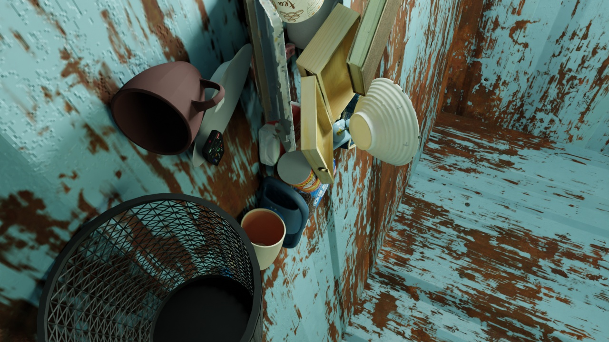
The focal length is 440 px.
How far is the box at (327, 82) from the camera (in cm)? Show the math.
Edges: (337, 3), (324, 183)
Actual size across the line of sight ≈ 32.7 cm
Size in pixels = √((337 − 324)² + (183 − 3)²) = 180 px
Distance from the camera = focal length × actual size ÷ size in pixels = 440 × 32.7 ÷ 180 = 79.9 cm
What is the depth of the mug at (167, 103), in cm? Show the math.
Edges: (191, 64), (135, 143)
Actual size across the line of sight ≈ 10.4 cm
Size in pixels = √((191 − 135)² + (143 − 64)²) = 97 px
Distance from the camera = focal length × actual size ÷ size in pixels = 440 × 10.4 ÷ 97 = 47.2 cm
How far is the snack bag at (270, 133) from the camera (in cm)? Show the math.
Edges: (300, 108), (259, 153)
Actual size across the line of sight ≈ 11.3 cm
Size in pixels = √((300 − 259)² + (153 − 108)²) = 61 px
Distance from the camera = focal length × actual size ÷ size in pixels = 440 × 11.3 ÷ 61 = 81.5 cm
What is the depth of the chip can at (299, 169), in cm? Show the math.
Edges: (285, 153), (310, 192)
Actual size across the line of sight ≈ 9.4 cm
Size in pixels = √((310 − 285)² + (192 − 153)²) = 46 px
Distance from the camera = focal length × actual size ÷ size in pixels = 440 × 9.4 ÷ 46 = 89.9 cm
